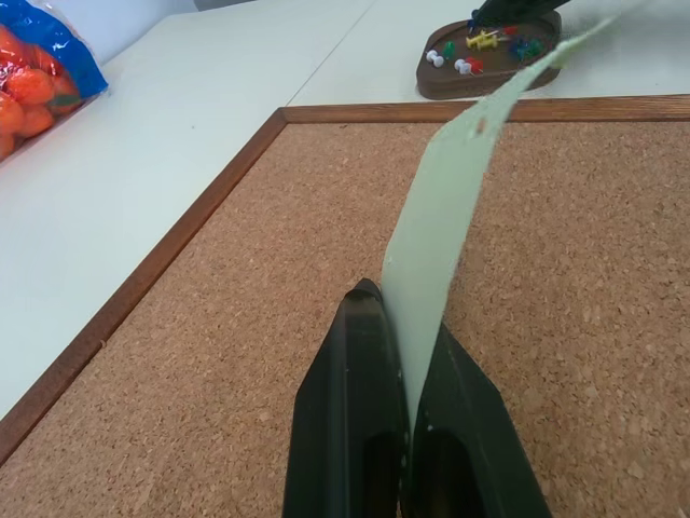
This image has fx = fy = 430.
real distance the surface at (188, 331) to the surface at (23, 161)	15.5 in
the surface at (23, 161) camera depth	17.4 in
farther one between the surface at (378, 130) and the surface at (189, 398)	the surface at (378, 130)
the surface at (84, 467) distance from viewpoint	6.1 in
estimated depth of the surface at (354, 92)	12.9 in
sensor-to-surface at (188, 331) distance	7.3 in
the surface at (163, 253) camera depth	9.0 in
